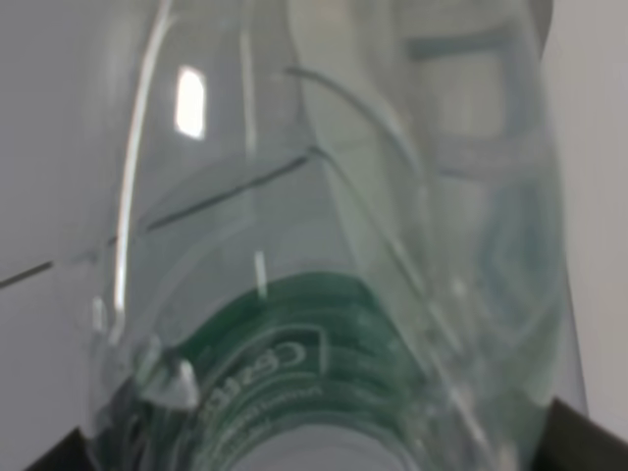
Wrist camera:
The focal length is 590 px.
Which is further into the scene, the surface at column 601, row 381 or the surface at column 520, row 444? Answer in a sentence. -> The surface at column 601, row 381 is farther.
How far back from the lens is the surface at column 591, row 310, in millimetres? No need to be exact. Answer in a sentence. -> That's 423 millimetres.
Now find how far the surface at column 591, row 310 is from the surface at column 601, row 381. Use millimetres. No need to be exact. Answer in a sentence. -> It comes to 63 millimetres.
